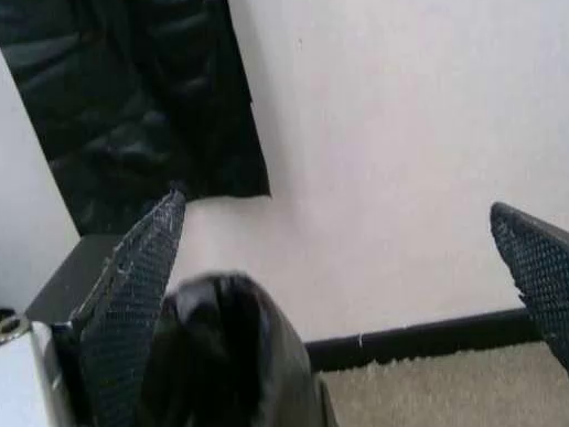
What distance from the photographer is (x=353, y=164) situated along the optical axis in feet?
1.74

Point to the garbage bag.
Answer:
[222, 358]

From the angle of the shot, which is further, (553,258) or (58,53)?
(58,53)

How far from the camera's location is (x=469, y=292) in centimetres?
57.1

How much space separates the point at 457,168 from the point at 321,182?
194mm

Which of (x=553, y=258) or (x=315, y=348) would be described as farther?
(x=315, y=348)

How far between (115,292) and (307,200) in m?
0.49

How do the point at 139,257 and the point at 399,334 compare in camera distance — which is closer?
the point at 139,257

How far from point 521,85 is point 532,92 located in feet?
0.05

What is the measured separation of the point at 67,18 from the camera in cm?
44.9

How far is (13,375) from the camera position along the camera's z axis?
0.06 metres

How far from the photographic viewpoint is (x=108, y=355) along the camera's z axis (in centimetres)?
7.6

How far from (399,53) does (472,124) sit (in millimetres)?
124

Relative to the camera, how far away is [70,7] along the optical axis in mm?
447

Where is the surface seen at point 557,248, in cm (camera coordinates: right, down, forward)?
(6.9, 0.7, 8.8)

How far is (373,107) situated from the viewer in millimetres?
491

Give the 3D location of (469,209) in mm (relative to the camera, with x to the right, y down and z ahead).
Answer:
(271, -5, 518)

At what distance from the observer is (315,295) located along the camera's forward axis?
0.63 m
